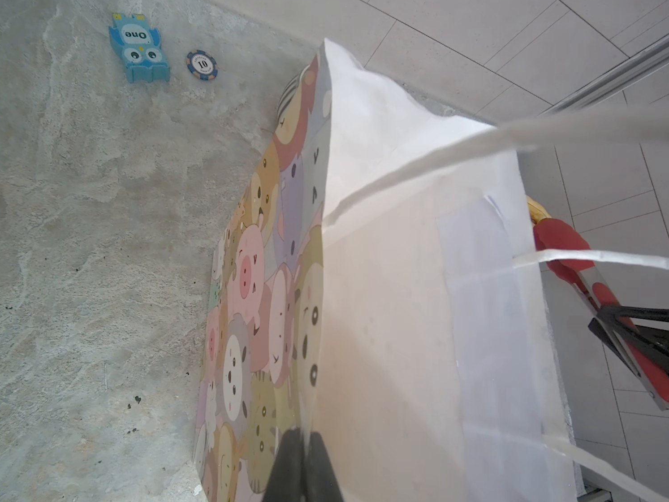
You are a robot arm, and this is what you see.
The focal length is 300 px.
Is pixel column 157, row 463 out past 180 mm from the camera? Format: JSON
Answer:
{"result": true}
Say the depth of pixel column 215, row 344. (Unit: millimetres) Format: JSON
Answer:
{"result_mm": 164}
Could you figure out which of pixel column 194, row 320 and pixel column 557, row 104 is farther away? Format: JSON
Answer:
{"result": "pixel column 557, row 104"}
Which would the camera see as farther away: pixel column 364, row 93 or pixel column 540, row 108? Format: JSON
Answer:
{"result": "pixel column 540, row 108"}
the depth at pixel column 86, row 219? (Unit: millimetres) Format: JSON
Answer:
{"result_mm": 275}
